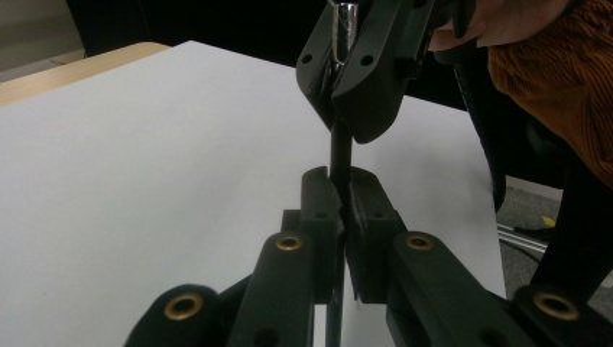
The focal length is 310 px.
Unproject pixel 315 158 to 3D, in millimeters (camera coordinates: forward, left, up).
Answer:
(322, -9, 16)

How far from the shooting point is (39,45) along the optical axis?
132.8 cm

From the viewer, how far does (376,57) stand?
0.219ft

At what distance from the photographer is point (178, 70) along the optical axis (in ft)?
1.47

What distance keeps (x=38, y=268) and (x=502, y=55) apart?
12.60 inches

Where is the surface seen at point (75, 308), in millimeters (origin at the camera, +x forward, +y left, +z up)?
(177, 132, -77)

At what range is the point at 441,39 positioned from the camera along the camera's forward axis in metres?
0.16

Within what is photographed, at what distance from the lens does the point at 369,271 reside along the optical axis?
0.257 feet

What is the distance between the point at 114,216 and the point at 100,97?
20.3 cm

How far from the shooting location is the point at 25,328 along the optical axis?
0.17 m

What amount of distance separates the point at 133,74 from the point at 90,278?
0.32 metres

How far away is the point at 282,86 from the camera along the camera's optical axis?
44.9 cm

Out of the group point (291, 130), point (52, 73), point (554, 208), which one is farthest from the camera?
point (554, 208)

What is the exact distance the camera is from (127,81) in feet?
1.32

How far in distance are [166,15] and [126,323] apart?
131.7 cm

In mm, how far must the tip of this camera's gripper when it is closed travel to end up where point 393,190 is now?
197

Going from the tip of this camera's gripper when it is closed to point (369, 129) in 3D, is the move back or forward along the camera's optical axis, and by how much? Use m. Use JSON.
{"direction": "back", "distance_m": 0.039}

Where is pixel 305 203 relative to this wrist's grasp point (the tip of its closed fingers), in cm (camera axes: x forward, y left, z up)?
(-2.9, 1.0, 0.0)

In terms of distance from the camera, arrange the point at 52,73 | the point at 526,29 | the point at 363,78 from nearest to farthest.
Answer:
the point at 363,78, the point at 526,29, the point at 52,73

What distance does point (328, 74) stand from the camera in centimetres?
7.4

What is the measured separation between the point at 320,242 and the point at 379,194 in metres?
0.02

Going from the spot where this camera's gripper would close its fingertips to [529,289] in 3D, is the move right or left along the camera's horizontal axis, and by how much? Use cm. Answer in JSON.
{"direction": "right", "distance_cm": 3.2}

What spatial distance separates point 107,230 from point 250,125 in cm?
18.4

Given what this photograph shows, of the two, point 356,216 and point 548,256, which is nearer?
point 356,216

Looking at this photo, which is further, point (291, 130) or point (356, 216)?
point (291, 130)

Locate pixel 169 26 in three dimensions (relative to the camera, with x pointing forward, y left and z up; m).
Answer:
(1.230, 0.543, 0.580)

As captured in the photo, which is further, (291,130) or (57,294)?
(291,130)
